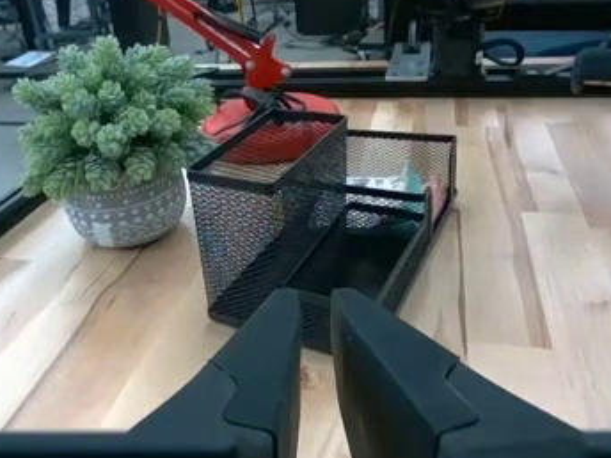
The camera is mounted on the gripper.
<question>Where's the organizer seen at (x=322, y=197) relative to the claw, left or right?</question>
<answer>right</answer>
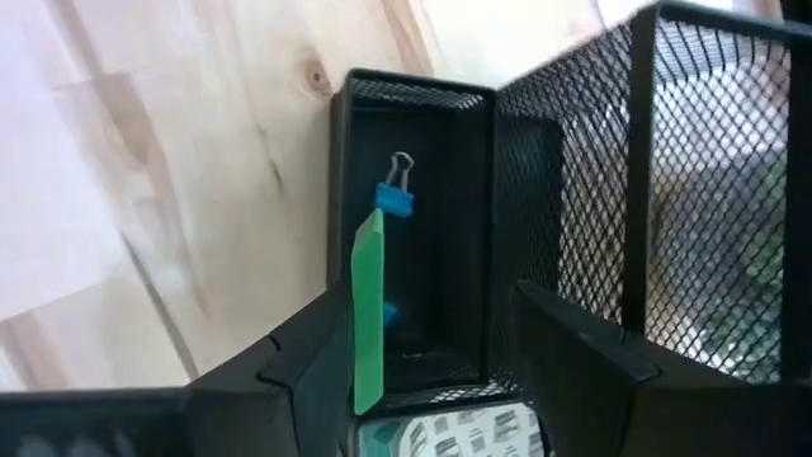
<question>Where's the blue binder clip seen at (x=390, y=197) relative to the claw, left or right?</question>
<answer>left</answer>
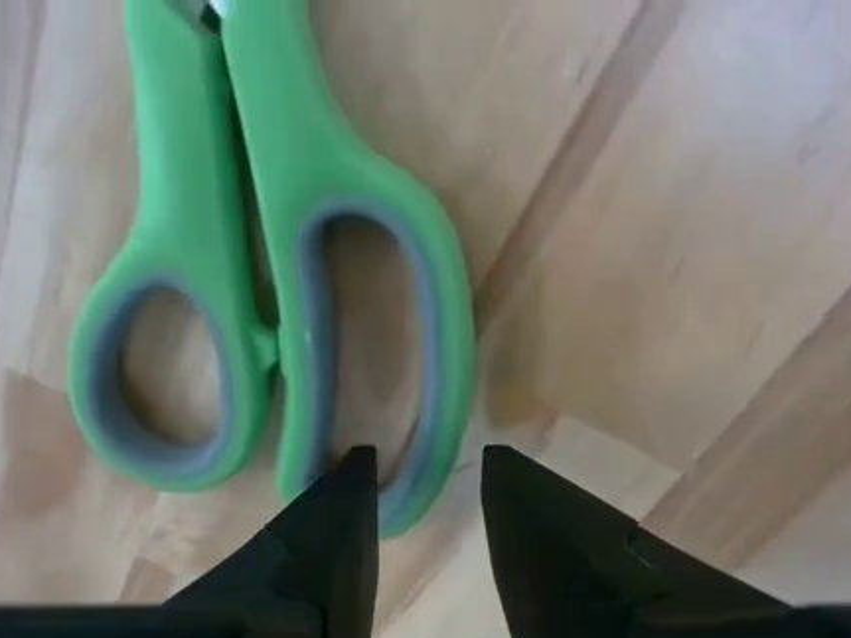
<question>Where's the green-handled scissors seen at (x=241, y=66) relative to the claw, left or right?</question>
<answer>left</answer>
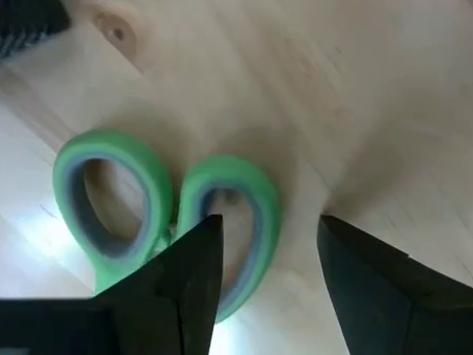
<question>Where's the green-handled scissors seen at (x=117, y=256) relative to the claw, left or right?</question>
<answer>left</answer>
